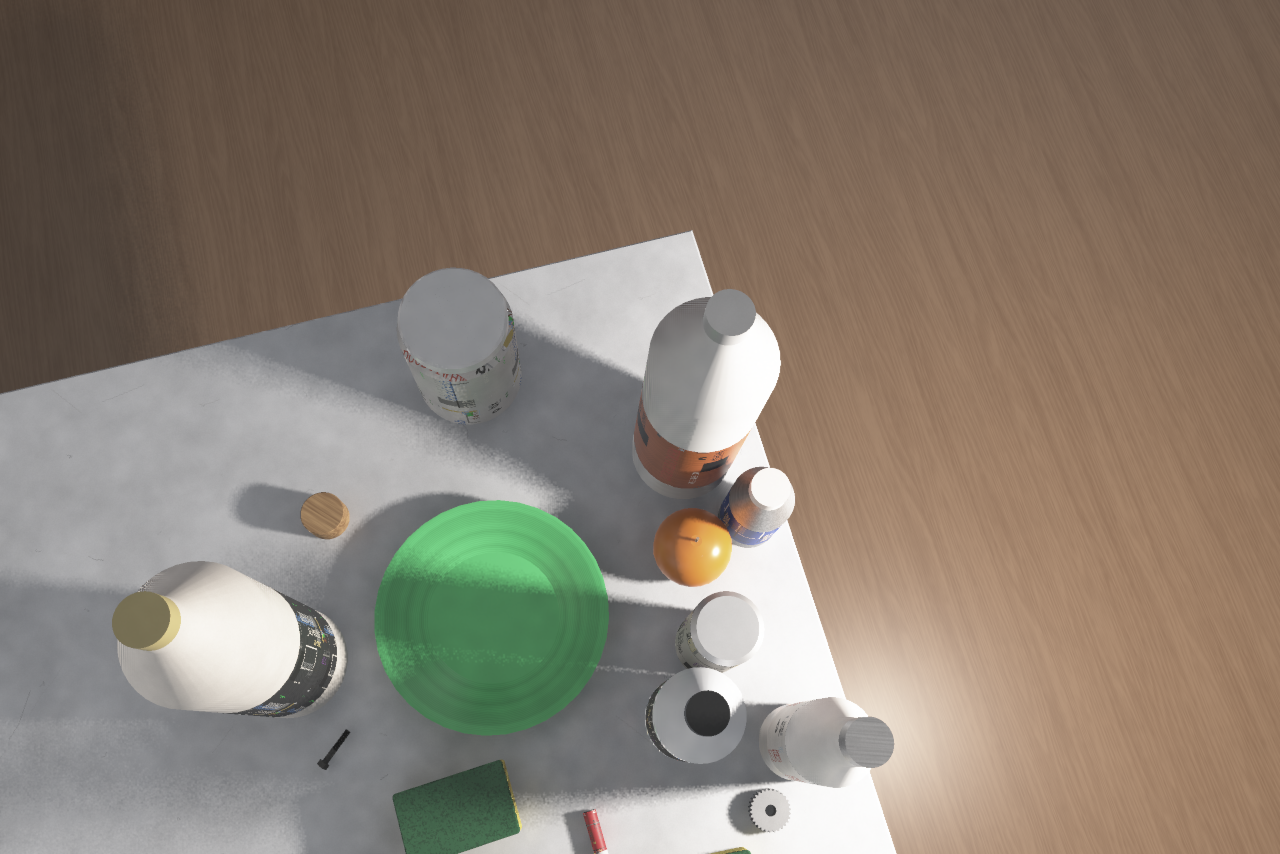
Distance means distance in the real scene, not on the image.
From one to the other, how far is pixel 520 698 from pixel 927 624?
2.798 ft

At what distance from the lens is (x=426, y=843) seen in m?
0.80

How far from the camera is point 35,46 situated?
1.72 meters

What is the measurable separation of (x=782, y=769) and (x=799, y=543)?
2.531 ft

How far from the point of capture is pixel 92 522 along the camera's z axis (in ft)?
2.90

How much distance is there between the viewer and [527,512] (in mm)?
885

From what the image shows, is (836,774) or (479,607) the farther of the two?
(479,607)

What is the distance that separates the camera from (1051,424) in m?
1.63

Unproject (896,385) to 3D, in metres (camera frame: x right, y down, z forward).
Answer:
(0.394, -0.064, 1.634)

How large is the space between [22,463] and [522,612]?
43.9 centimetres

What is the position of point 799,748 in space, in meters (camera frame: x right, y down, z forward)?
(0.108, 0.218, 0.721)

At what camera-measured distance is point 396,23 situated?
1.77 m

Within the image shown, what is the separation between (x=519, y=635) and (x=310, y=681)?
0.576 feet

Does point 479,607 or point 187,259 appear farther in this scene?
point 187,259

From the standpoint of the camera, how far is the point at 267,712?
750mm

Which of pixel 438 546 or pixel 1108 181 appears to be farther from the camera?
pixel 1108 181

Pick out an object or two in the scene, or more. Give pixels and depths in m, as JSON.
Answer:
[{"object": "bottle", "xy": [757, 506], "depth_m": 0.809}]

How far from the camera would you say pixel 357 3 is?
5.819ft
